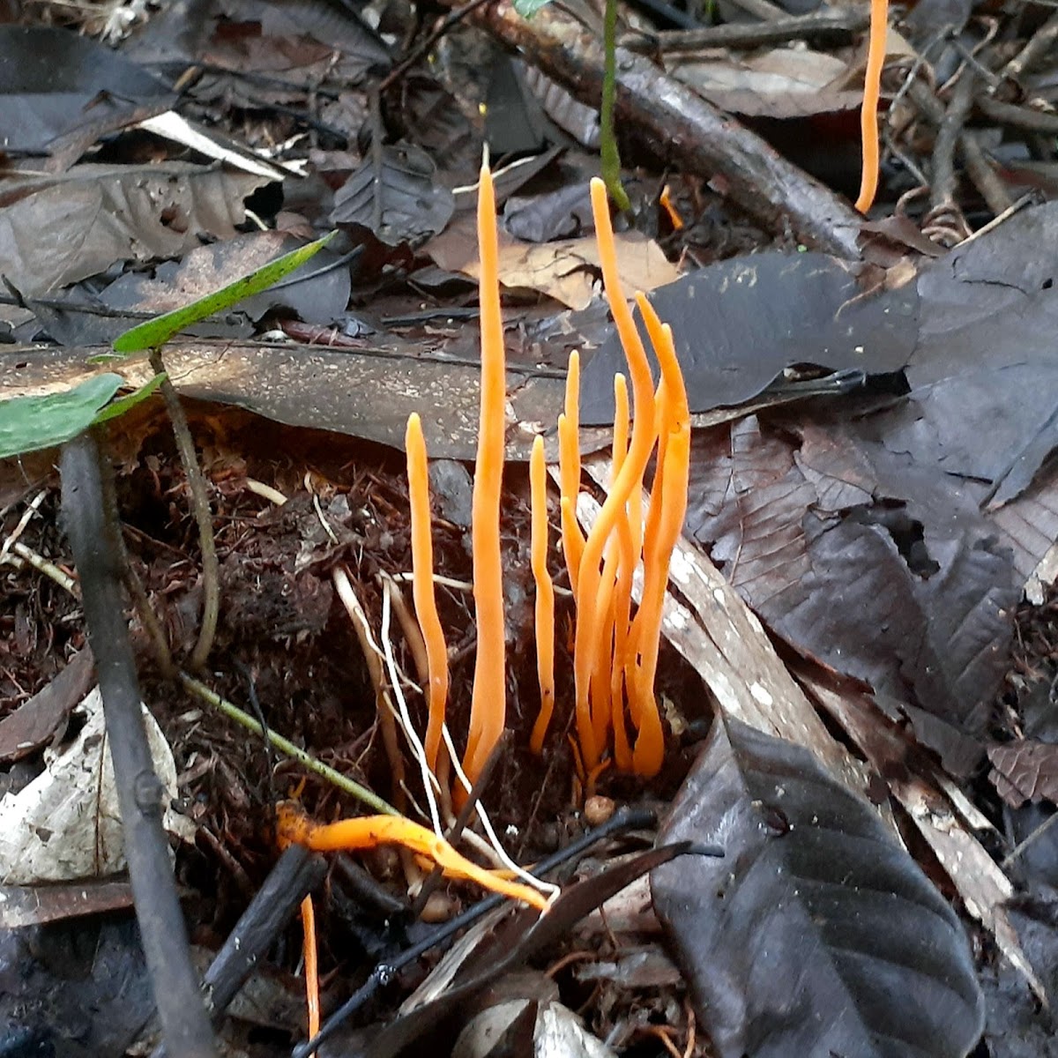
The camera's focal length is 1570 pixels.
how far is the cluster of orange fungi near 588,555 from the orange coral fungus near 488,502 in real life 20 mm
What is the true 3D distance from the green leaf near 215,301 to point 39,622? 57 mm
Depth reading at the orange coral fungus near 488,502? 190 mm
What is the Euclidean distance between point 195,683 and point 227,892? 29 mm
